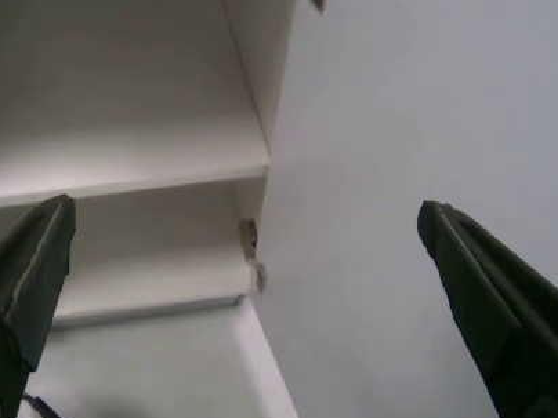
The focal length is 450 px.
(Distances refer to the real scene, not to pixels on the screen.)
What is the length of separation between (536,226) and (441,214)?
10.5cm

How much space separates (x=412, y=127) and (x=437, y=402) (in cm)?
17.3

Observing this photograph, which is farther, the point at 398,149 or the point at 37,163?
the point at 37,163

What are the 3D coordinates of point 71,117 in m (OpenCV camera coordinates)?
(-0.237, -0.105, 0.489)

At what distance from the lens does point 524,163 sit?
201mm

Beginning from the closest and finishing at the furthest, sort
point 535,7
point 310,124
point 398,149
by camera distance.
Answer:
point 535,7 → point 398,149 → point 310,124

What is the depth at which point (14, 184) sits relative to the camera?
16.87 inches

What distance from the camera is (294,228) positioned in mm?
472

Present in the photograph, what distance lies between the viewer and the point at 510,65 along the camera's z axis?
0.197 meters

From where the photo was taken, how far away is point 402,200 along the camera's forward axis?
287 mm

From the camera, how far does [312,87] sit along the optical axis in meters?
0.380

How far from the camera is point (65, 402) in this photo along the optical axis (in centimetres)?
66.0

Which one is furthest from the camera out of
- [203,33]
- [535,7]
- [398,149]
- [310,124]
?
[203,33]

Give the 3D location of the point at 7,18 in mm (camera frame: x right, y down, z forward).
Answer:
(-348, -247, 541)

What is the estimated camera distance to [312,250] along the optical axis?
440 mm

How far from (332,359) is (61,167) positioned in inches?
13.34

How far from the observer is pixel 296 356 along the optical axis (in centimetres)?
55.6

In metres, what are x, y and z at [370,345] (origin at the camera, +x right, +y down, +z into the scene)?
(0.071, 0.108, 0.367)

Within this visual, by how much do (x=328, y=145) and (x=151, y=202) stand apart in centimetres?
46.5

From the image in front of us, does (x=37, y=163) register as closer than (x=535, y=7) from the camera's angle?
No

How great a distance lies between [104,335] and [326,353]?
434 mm

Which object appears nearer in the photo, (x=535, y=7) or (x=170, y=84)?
(x=535, y=7)

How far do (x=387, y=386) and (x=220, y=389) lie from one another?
415 millimetres
